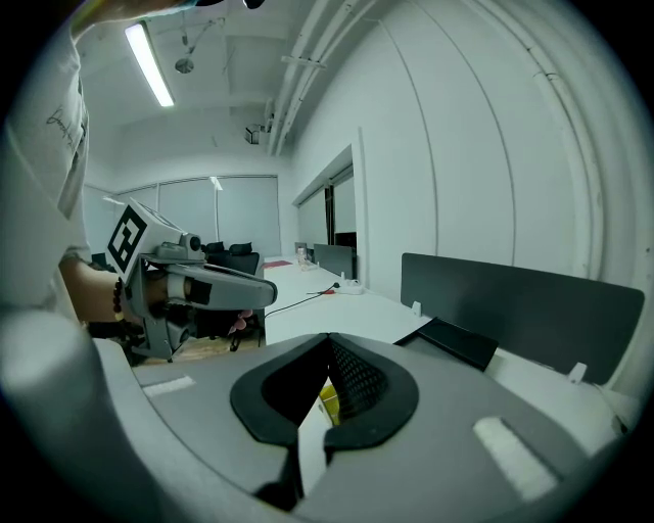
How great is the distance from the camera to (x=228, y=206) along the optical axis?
2489 mm

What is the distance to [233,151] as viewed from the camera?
235.6cm

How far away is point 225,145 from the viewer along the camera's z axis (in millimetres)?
2268

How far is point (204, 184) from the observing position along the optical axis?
2.243 metres

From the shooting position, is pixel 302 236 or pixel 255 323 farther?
pixel 302 236

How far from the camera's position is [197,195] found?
221.5 cm

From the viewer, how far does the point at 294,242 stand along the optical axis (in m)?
3.026

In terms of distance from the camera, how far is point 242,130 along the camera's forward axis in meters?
2.337

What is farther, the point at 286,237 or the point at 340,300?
the point at 286,237

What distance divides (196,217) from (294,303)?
9.326 ft

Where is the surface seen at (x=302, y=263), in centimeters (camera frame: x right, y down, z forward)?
(-25.2, 4.4, 152.1)

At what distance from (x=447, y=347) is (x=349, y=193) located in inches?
56.98

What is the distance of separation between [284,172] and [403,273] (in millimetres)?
3065

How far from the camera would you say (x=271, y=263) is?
6.980ft

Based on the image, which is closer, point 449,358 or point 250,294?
point 250,294

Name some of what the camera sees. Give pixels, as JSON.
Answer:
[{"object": "fluorescent tube light", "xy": [150, 64]}]

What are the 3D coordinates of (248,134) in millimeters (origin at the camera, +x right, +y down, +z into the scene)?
(-1493, -2341, 2250)

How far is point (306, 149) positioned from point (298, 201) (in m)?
0.940
